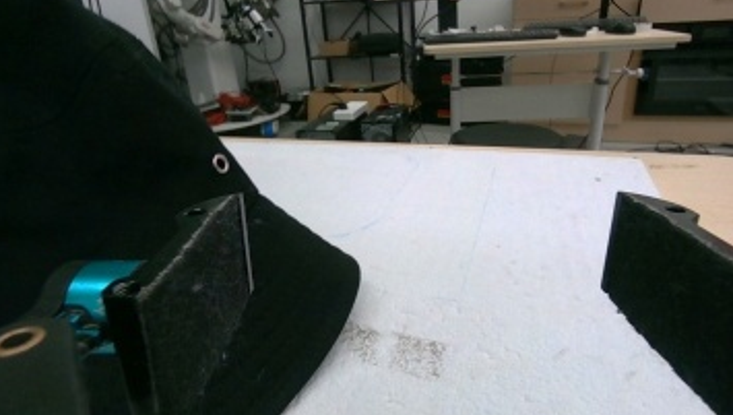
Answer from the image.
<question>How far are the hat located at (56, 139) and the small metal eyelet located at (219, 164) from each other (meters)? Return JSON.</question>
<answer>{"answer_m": 0.06}</answer>
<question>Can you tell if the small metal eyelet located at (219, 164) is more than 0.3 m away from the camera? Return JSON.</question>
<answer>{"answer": false}</answer>
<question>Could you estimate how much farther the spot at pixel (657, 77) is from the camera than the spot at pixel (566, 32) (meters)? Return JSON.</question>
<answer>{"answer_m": 0.76}</answer>
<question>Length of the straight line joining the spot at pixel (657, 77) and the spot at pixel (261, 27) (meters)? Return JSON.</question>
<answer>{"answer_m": 2.45}</answer>
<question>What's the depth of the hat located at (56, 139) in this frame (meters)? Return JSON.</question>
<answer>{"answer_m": 0.18}</answer>
